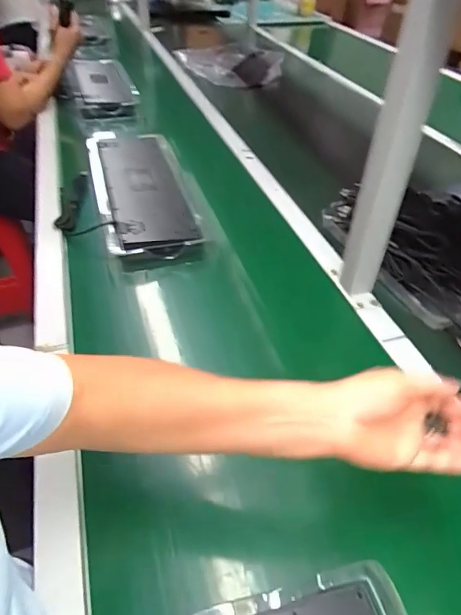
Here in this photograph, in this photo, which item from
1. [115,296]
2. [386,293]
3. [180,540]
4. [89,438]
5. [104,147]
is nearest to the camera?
[89,438]

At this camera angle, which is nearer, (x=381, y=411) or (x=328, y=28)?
(x=381, y=411)

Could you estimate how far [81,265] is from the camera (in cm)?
82.3

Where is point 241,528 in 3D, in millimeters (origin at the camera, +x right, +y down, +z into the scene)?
(13, 244, 490)

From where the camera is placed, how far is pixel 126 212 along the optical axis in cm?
80.5

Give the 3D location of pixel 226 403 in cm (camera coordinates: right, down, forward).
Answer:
(-0.3, 7.5, 34.8)

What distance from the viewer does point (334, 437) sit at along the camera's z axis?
33.3cm

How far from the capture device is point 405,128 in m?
0.50

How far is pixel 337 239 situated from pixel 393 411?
0.54 meters

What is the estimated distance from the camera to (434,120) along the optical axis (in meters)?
1.76

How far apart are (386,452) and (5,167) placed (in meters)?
1.32

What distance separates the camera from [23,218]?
1.42 meters

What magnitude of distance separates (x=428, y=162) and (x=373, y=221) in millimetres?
629

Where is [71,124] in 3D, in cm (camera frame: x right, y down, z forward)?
(-48.3, -55.6, 135.1)

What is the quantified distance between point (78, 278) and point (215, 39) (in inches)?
79.32

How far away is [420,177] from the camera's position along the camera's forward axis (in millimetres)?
1130

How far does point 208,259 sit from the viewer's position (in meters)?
0.76

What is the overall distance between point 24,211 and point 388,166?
47.61 inches

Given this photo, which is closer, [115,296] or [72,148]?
[115,296]

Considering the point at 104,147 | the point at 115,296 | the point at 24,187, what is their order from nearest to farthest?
1. the point at 115,296
2. the point at 104,147
3. the point at 24,187

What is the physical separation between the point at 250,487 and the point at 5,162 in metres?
1.21

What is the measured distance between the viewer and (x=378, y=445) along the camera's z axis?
1.108 ft

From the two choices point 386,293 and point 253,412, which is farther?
point 386,293
